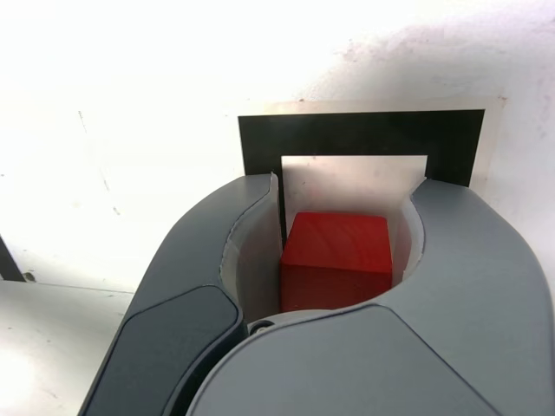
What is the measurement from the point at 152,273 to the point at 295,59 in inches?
3.82

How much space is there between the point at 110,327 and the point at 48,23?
0.191 meters

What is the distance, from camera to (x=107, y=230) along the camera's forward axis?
0.195 m

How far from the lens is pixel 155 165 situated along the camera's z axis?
0.168m

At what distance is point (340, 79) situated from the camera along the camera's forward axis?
13.2 cm

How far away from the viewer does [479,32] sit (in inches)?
4.55

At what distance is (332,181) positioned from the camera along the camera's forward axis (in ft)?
0.502

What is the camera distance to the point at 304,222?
5.70 inches

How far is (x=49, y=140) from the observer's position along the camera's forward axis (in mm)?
173

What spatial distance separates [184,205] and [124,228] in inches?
1.70

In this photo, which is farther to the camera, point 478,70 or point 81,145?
point 81,145

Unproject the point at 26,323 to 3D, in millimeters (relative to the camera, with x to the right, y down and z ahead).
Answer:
(-192, 89, 259)

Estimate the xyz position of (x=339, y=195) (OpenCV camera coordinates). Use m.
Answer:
(0.030, -0.006, 0.156)

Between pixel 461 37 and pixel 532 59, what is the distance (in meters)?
0.025

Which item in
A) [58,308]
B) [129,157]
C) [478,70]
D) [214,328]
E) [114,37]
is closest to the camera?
[214,328]

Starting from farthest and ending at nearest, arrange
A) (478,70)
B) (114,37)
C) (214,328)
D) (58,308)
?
1. (58,308)
2. (114,37)
3. (478,70)
4. (214,328)

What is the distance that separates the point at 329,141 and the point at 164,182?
0.280 feet

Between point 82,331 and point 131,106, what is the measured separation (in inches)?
7.27

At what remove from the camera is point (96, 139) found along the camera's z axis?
0.167 m

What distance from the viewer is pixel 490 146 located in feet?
0.435

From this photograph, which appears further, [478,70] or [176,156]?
[176,156]

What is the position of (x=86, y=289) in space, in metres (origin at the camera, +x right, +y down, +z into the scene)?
(-0.126, 0.055, 0.225)
